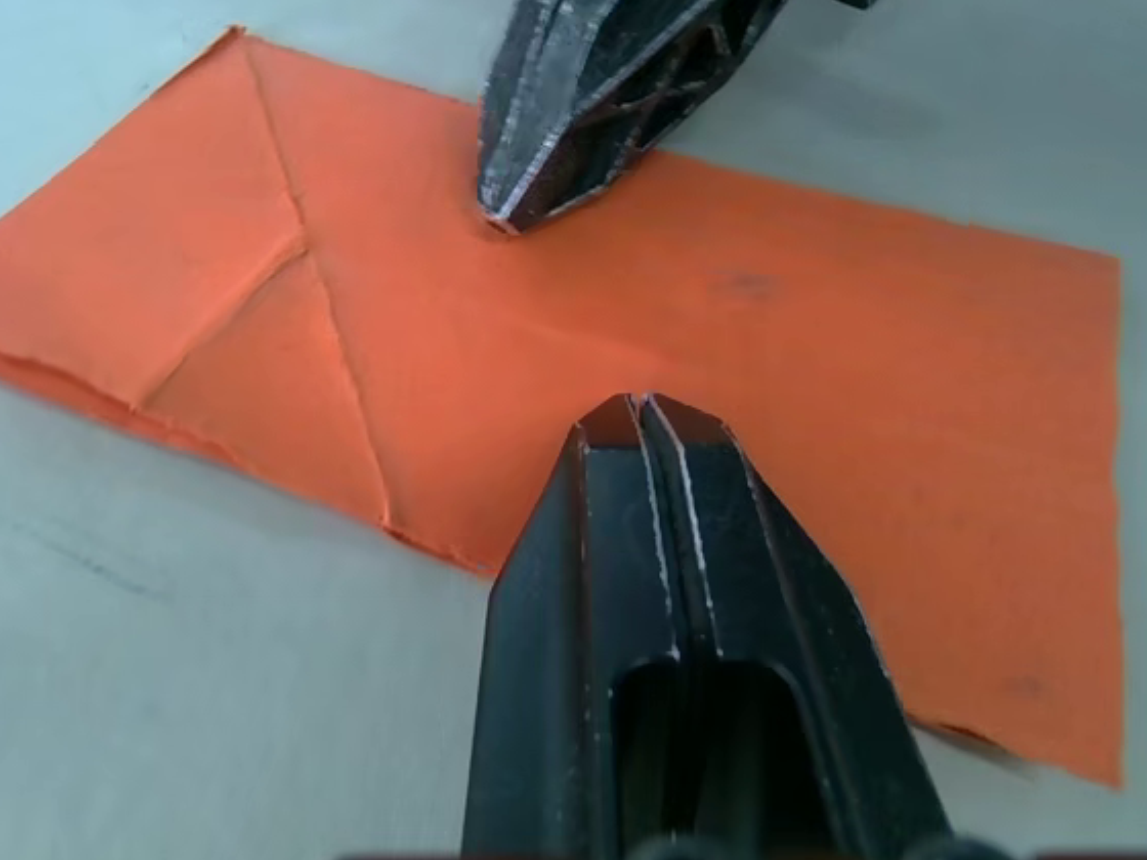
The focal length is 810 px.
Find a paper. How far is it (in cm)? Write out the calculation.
Location: (263, 281)
Endpoints: (70, 167), (1115, 523)
Size in the image = √((1115 − 70)² + (523 − 167)²) = 1104 px
Actual size ≈ 15.1 cm
Depth = focal length × actual size / size in the image = 810 × 15.1 / 1104 = 11.1 cm
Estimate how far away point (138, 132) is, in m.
0.127
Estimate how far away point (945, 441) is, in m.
0.100
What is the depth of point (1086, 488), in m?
0.096
